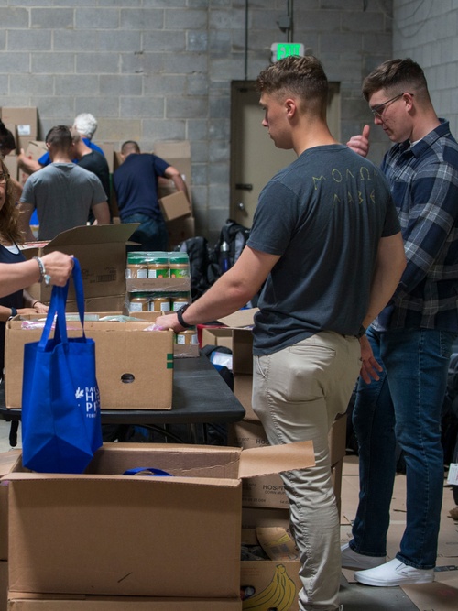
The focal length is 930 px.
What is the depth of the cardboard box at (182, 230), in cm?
799.2
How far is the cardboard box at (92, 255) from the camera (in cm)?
308.8
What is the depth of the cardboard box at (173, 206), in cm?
753.9
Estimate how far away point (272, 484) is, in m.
2.865
